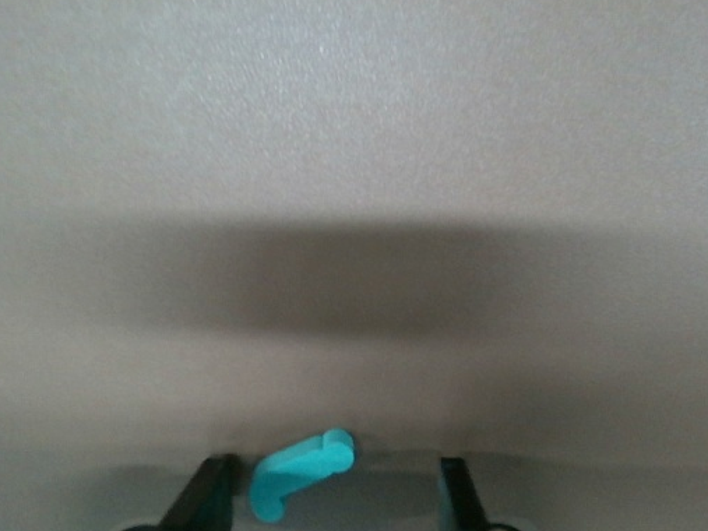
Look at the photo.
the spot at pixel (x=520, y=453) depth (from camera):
151 mm
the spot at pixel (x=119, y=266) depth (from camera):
141 mm
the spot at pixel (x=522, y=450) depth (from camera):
150 mm
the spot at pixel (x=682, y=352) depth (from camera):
145 mm
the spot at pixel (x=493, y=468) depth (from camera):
151 mm
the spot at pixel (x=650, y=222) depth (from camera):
139 mm
